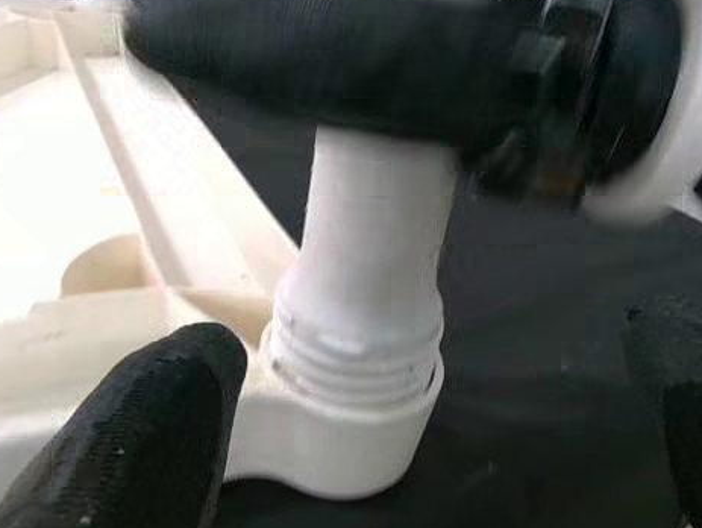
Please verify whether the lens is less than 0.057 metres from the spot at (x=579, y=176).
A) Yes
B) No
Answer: B
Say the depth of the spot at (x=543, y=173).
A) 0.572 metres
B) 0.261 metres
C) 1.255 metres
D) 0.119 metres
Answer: D
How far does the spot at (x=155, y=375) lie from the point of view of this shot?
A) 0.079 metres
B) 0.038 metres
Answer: A
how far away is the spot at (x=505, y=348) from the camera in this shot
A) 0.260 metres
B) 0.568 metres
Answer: A
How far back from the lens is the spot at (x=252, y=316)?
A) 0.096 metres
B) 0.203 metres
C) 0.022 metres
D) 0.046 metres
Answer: B
